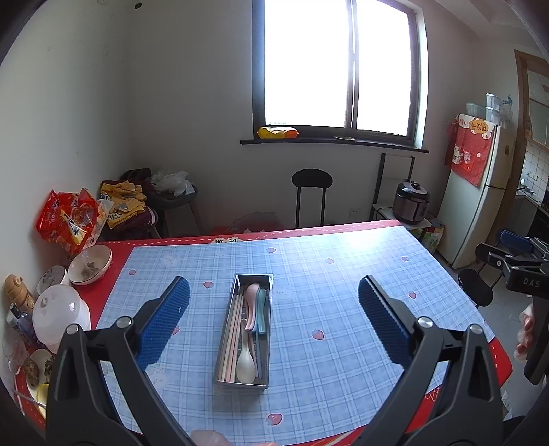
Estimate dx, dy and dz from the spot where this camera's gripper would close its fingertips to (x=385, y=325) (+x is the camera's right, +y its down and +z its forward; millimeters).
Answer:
(49, 12, -54)

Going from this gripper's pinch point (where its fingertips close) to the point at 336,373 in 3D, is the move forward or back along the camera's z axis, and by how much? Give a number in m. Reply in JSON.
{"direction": "forward", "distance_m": 0.189}

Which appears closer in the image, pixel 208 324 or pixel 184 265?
pixel 208 324

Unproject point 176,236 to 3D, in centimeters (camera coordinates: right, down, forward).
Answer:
(-72.5, 11.8, 143.8)

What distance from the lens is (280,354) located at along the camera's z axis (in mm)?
366

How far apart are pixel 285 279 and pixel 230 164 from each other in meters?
0.954

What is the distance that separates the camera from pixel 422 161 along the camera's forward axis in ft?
4.839

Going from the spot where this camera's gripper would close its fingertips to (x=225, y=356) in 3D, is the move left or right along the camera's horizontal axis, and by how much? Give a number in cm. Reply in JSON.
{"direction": "left", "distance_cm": 9.7}

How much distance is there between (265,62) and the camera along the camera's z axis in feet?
3.579

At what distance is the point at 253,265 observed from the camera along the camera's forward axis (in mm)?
596

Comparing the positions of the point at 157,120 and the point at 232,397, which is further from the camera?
the point at 157,120

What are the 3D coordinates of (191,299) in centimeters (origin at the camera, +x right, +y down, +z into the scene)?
(-21.1, 20.0, 48.2)

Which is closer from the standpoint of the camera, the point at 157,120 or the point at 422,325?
the point at 422,325

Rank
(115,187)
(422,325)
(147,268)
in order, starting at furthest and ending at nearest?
(115,187)
(147,268)
(422,325)

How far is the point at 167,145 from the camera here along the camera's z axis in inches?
45.60

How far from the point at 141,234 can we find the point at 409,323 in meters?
0.997

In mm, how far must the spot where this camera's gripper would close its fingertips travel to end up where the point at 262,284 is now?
410

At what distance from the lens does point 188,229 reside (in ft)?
4.656

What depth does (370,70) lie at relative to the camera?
119.1 centimetres

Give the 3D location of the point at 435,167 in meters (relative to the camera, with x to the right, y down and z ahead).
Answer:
(1.517, -0.498, 1.521)

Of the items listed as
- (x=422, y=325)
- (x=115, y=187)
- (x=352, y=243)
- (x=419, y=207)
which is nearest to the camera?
(x=422, y=325)

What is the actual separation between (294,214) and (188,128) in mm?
938

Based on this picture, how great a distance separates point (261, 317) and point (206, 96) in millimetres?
1206

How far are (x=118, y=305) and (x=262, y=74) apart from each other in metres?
1.381

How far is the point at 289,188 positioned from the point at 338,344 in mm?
1156

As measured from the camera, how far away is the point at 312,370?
332mm

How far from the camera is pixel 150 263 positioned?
58.3 centimetres
